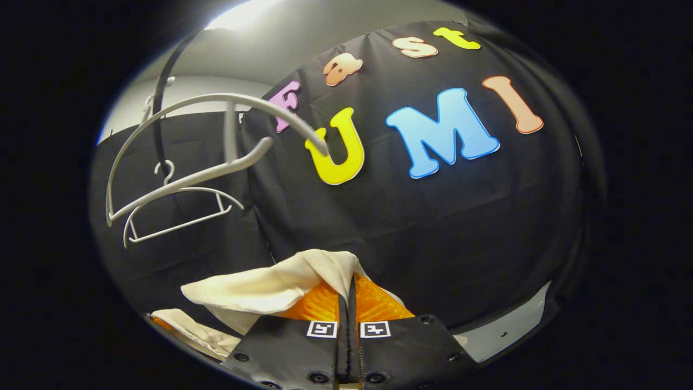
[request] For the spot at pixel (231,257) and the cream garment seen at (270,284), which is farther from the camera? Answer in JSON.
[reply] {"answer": "spot at pixel (231,257)"}
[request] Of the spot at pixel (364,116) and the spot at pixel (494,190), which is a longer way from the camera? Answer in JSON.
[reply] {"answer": "spot at pixel (364,116)"}
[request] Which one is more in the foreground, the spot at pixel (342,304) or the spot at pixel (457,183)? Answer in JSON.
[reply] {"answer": "spot at pixel (342,304)"}
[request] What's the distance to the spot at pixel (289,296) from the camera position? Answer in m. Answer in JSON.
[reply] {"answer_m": 0.091}
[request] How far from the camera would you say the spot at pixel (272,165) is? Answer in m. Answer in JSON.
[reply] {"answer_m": 0.933}
